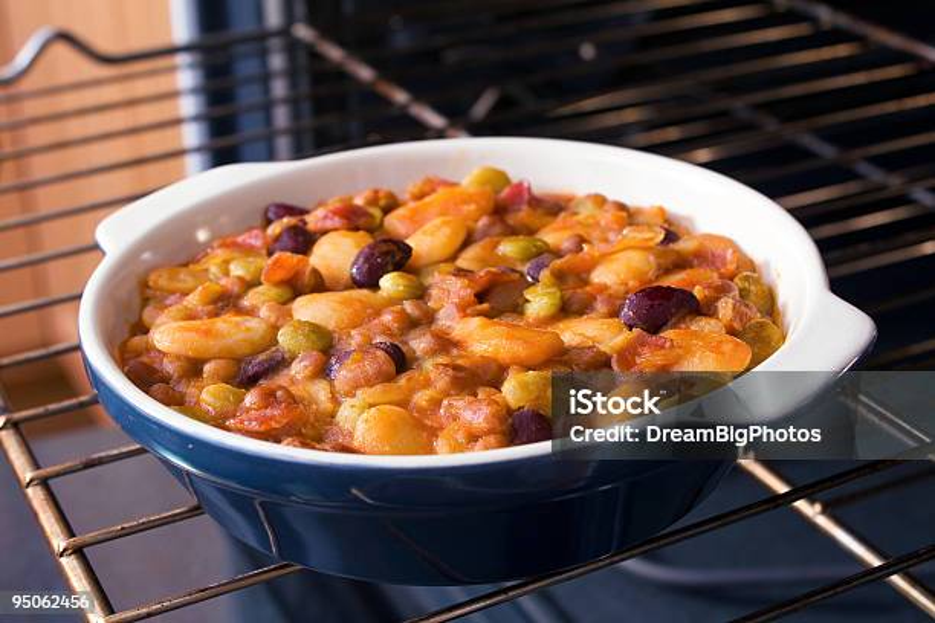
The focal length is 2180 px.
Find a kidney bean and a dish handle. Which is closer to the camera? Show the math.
Kidney bean: pixel (657, 307), depth ~ 56.9 cm
Dish handle: pixel (174, 202), depth ~ 63.8 cm
Depths: 56.9 < 63.8
Closer to the camera: kidney bean
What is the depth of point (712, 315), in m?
0.58
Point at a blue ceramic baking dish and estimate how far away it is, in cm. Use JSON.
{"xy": [446, 487], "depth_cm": 50.6}
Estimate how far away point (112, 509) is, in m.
0.76
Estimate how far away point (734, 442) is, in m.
0.53
